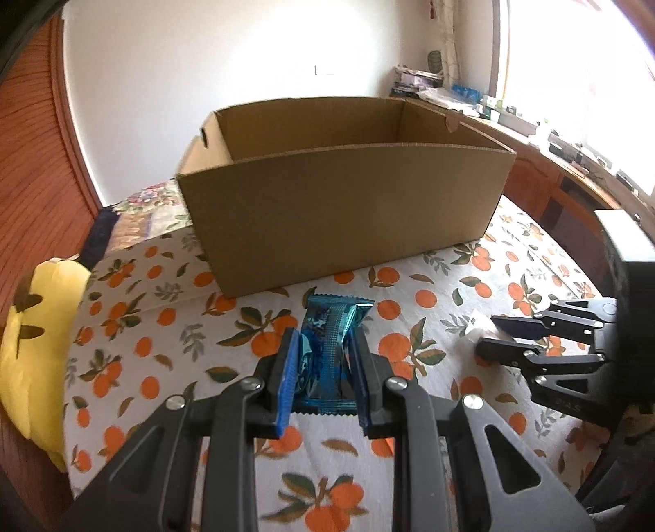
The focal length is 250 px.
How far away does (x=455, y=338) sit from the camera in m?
0.18

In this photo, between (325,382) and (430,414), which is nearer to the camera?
(430,414)

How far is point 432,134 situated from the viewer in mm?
297

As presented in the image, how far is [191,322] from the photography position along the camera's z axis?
0.19 meters

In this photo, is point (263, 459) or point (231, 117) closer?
point (263, 459)

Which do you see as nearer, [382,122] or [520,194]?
[382,122]

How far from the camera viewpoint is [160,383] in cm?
15.2

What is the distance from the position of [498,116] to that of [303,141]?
1.69 m

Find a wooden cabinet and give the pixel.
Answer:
(573, 188)

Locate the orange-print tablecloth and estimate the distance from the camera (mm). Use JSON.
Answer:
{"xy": [171, 360], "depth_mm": 168}

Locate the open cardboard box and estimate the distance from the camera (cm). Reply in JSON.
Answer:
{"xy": [340, 212], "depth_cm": 17.9}

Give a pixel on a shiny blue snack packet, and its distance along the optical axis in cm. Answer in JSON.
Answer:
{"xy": [330, 352], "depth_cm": 10.9}

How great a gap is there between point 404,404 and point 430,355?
0.407ft

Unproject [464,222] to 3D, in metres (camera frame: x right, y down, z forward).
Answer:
(0.147, -0.052, 0.236)

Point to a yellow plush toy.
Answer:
(37, 339)

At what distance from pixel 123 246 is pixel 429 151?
2.679ft

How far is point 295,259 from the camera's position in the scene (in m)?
0.20

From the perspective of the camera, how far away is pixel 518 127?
3.613ft

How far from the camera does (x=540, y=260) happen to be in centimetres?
25.2

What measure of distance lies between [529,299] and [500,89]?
1.94 meters

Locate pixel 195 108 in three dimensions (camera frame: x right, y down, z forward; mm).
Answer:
(-912, -1134, 1304)

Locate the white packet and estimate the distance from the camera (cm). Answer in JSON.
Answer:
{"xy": [476, 325], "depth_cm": 18.9}

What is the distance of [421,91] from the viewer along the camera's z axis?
1424mm
